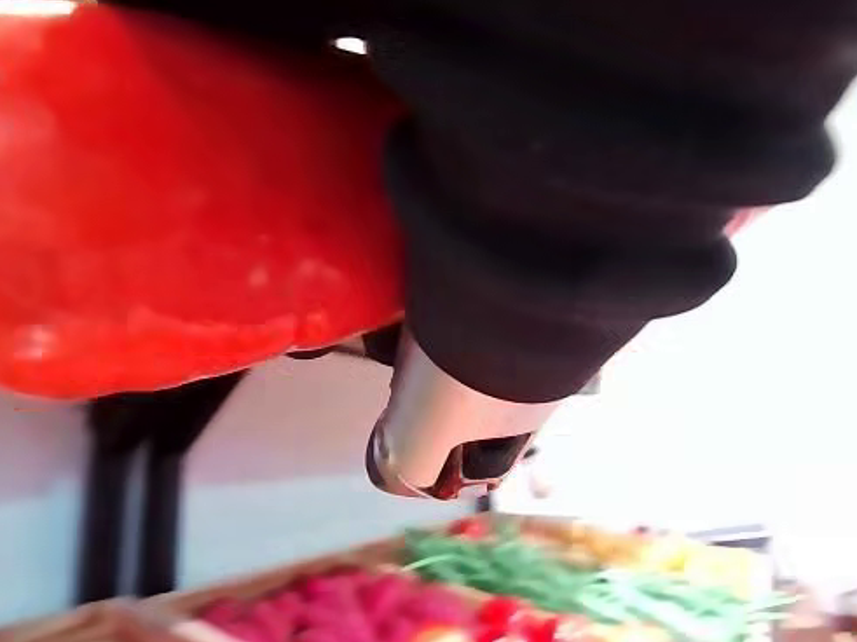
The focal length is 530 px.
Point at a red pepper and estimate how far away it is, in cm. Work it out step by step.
Pixel: (123, 201)
Edges: (122, 11), (122, 389)
Size in the image = 389 - 11 = 378 px
True size ≈ 4.9 cm
Distance from the camera = focal length × true size / size in the image = 530 × 4.9 / 378 = 6.9 cm
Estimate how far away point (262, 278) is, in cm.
7.4
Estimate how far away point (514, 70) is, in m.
0.055
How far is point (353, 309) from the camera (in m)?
0.085
